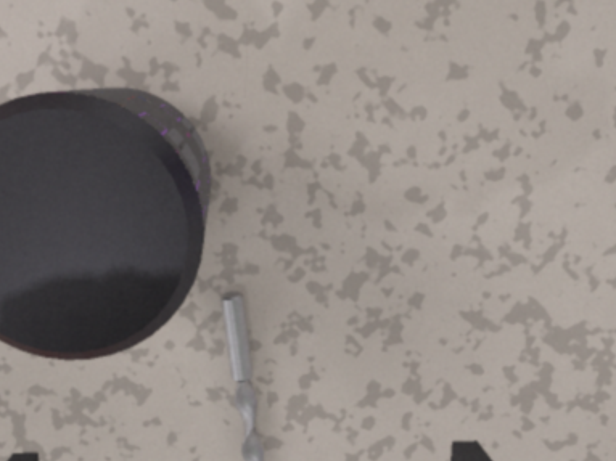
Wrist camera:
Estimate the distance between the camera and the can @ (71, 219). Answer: 7 inches
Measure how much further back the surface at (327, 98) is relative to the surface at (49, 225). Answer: 4 inches
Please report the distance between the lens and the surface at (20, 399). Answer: 12 inches
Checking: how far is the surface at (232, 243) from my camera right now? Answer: 11 inches
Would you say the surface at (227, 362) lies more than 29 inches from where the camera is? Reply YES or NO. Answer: NO
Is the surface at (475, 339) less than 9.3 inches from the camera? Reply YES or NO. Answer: NO
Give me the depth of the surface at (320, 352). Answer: 12 inches
